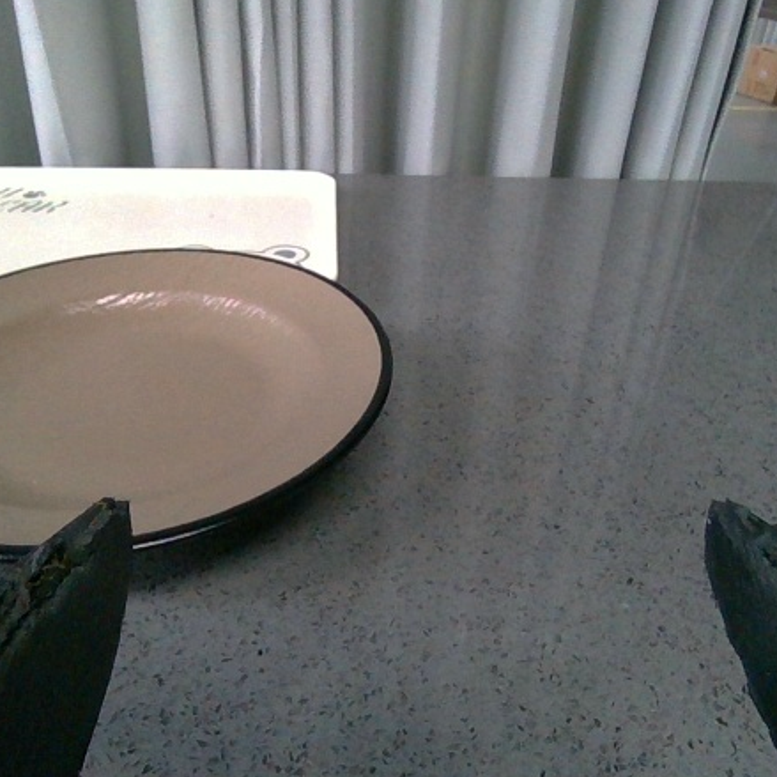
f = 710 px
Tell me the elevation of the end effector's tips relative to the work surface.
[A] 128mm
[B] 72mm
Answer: A
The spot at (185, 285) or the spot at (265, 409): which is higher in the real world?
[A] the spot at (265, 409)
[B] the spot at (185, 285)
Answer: B
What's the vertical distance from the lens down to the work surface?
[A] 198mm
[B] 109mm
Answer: A
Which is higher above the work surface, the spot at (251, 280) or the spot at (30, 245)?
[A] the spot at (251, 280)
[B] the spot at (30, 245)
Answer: A
